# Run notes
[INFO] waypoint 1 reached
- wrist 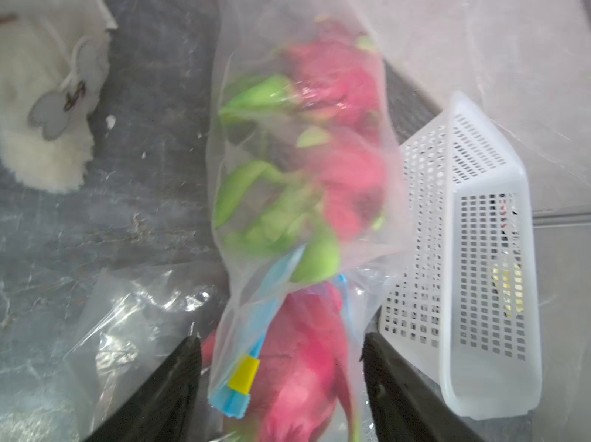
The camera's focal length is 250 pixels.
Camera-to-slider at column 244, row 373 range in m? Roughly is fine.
About 0.11 m from the camera.

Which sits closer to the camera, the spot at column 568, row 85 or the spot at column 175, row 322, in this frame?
The spot at column 175, row 322.

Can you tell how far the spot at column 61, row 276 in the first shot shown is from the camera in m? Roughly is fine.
It's 0.17 m away.

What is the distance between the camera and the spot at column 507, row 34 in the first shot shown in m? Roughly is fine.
0.39 m from the camera.

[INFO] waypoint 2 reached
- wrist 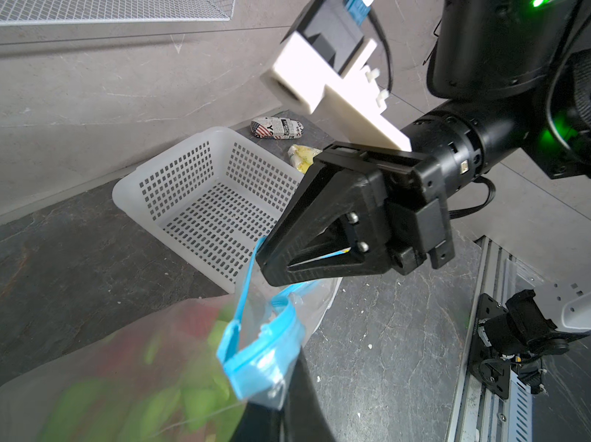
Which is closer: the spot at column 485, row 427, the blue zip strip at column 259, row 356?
The blue zip strip at column 259, row 356, it seems.

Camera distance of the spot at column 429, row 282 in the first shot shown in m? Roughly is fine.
It's about 0.29 m away.

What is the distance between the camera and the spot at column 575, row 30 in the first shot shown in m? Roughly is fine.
I'd estimate 0.37 m.

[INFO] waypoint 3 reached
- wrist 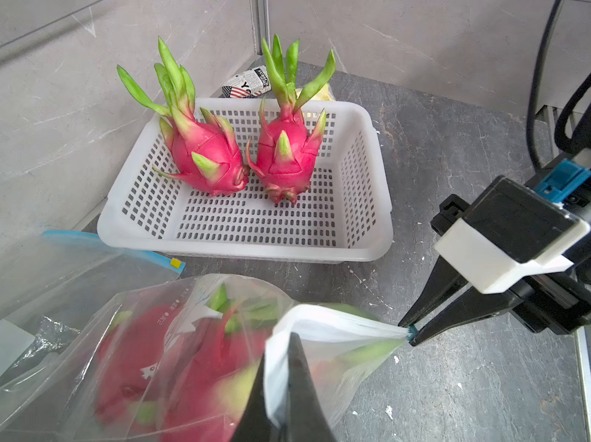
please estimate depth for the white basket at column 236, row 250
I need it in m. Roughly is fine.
Looks like 0.27 m.

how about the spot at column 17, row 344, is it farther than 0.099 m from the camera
yes

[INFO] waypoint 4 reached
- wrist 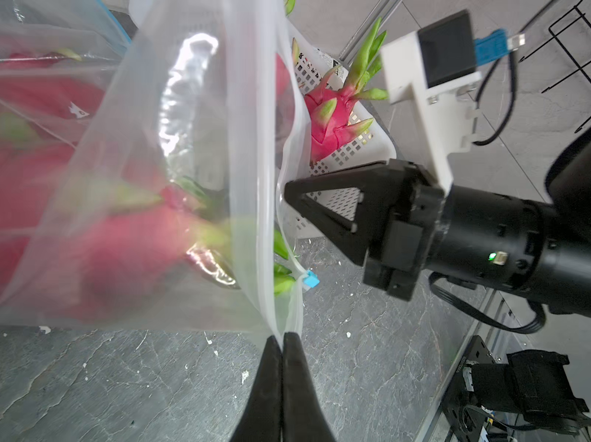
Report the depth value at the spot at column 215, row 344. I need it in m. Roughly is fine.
It's 0.26 m away.

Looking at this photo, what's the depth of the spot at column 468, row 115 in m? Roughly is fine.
That's 0.14 m.

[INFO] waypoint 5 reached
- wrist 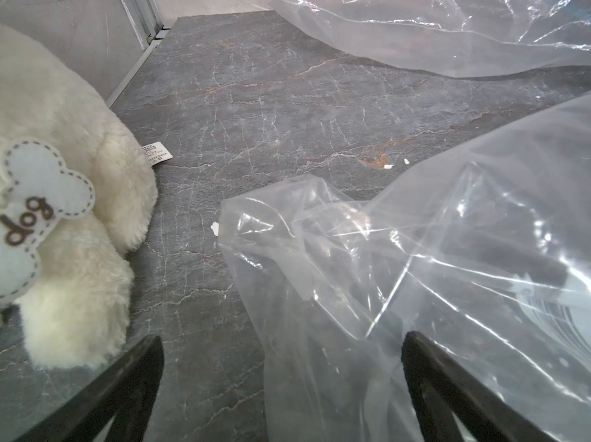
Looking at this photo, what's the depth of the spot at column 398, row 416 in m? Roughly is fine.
Looks like 0.11 m.

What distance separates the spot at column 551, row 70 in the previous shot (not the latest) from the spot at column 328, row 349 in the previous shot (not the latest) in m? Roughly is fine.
About 0.69 m apart.

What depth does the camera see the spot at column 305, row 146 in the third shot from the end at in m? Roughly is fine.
I'd say 0.37 m.

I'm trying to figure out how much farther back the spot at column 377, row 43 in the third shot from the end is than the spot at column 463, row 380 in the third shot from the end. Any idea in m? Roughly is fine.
Something like 0.33 m.

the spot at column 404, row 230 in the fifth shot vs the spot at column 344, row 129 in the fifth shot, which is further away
The spot at column 344, row 129 in the fifth shot sits farther back.

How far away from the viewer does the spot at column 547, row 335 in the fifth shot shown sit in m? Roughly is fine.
The spot at column 547, row 335 in the fifth shot shown sits about 0.13 m away.

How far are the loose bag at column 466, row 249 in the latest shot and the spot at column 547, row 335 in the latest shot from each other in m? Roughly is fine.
Estimated: 0.05 m.

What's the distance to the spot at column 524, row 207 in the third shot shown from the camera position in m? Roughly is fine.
It's about 0.11 m away.

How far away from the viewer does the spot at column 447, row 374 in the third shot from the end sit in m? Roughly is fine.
About 0.32 m from the camera.

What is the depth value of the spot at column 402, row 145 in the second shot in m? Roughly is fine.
Approximately 0.14 m.

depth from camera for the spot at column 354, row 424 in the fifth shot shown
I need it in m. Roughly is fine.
I'd say 0.11 m.

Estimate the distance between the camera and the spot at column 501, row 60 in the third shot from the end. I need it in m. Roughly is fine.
That's 0.57 m.

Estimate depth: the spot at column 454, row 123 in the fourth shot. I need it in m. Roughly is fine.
Around 0.15 m.

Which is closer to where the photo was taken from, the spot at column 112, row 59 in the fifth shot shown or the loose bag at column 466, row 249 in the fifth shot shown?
The loose bag at column 466, row 249 in the fifth shot shown is closer to the camera.

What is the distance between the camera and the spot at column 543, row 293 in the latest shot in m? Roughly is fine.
Roughly 0.14 m.

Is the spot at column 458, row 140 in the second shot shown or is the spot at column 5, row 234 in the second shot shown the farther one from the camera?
The spot at column 5, row 234 in the second shot shown, I'd say.

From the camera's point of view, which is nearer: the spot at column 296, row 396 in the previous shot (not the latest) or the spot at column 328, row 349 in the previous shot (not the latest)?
The spot at column 296, row 396 in the previous shot (not the latest), it seems.

